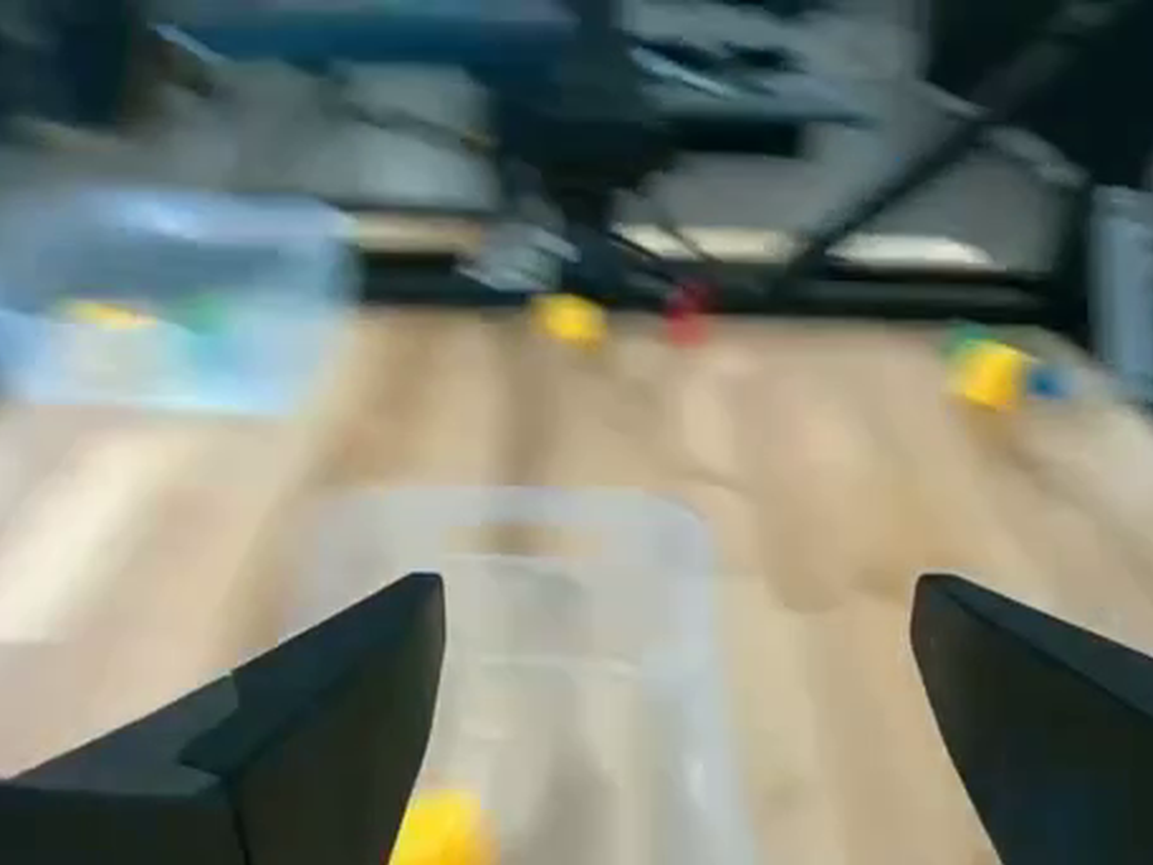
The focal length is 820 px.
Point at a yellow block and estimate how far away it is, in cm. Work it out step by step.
Location: (992, 370)
Endpoints: (956, 363), (1023, 385)
Size in the image = sqrt((1023 - 956)^2 + (385 - 363)^2) = 71 px
Physical size ≈ 4.3 cm
Distance from the camera = focal length * physical size / size in the image = 820 * 4.3 / 71 = 49.7 cm
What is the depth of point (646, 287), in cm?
59.2
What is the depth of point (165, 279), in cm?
53.6
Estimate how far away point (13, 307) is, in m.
0.441
